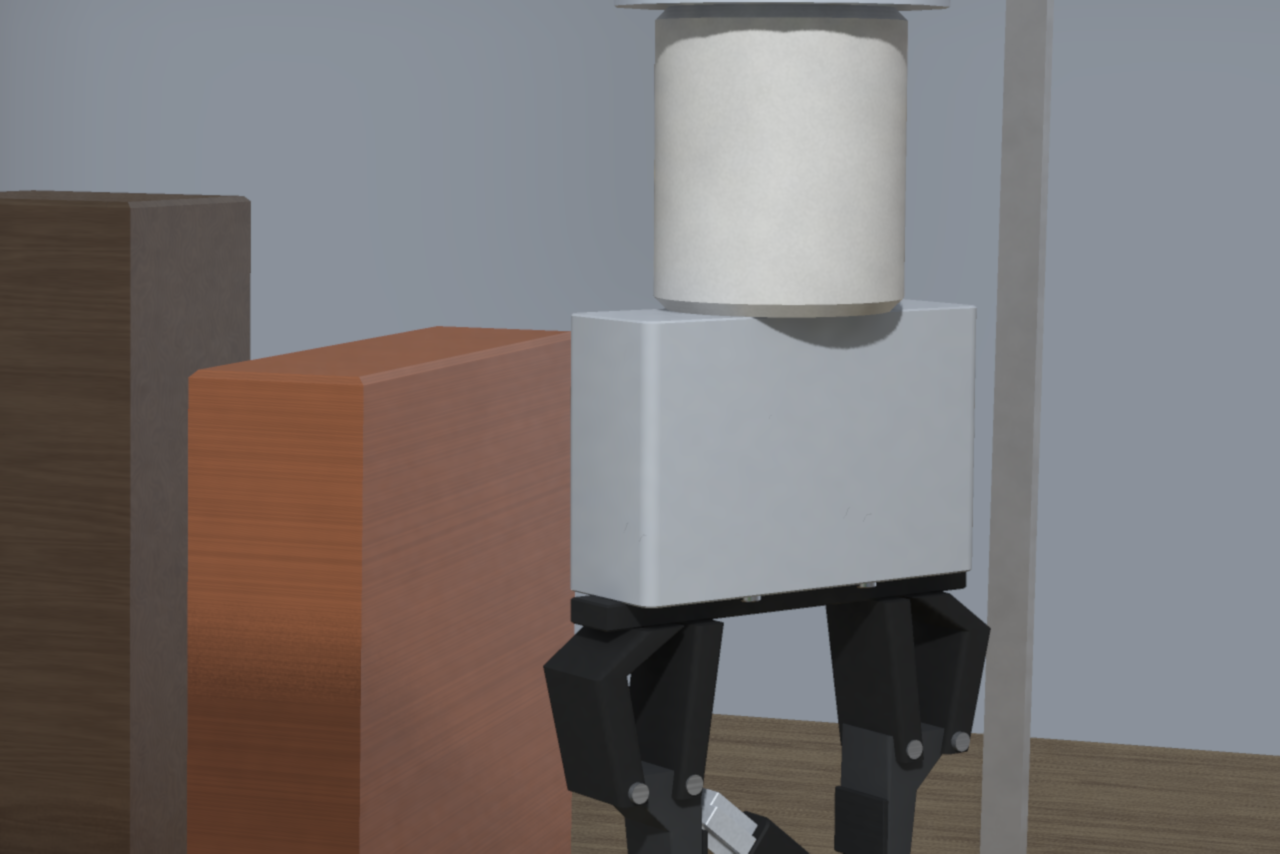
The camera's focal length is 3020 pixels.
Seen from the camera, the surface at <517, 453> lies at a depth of 1.8 metres.
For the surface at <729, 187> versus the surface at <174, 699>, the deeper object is the surface at <174, 699>.
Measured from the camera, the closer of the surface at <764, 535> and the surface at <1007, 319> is the surface at <764, 535>.
